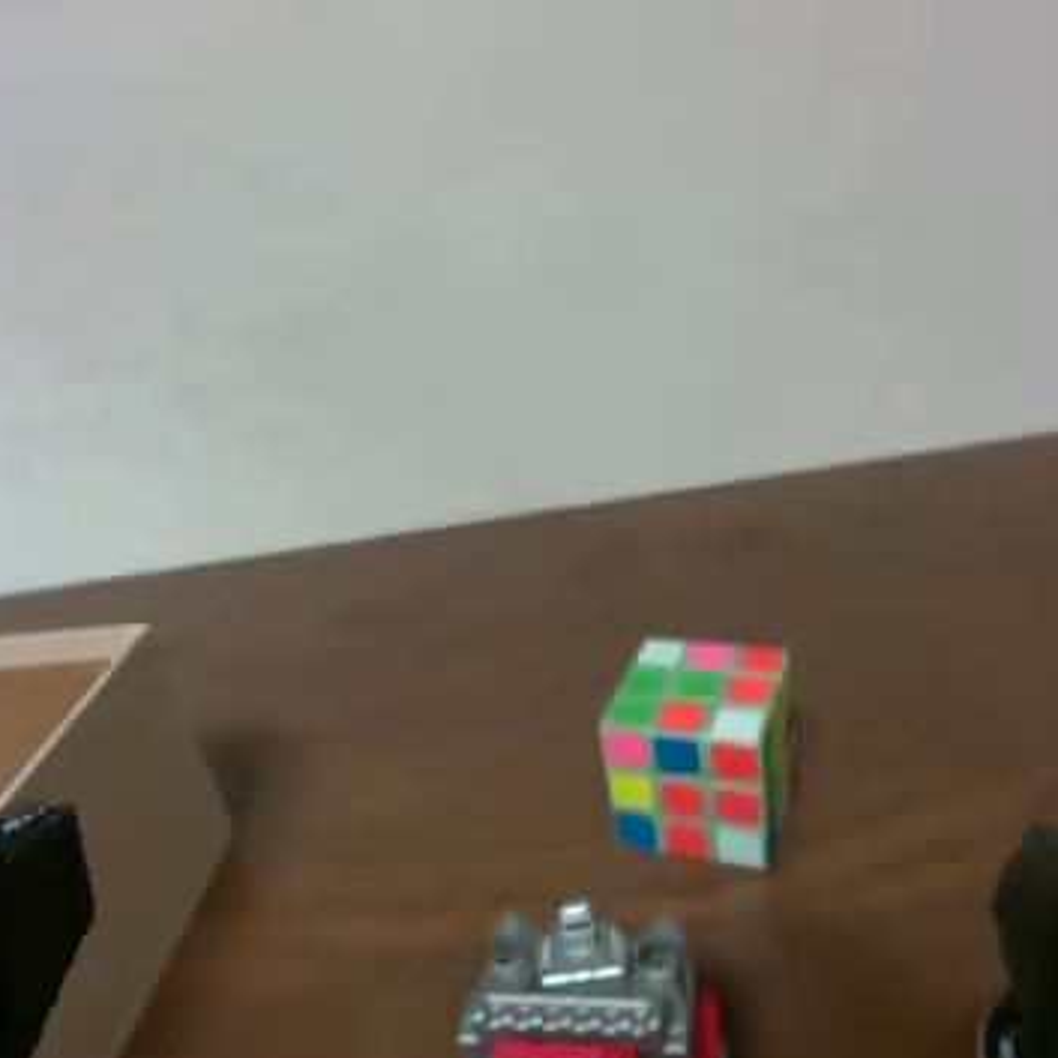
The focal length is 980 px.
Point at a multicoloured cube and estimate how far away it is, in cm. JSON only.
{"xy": [699, 738], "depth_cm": 31.5}
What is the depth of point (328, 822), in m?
0.393
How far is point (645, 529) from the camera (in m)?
0.582
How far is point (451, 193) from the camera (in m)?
0.547
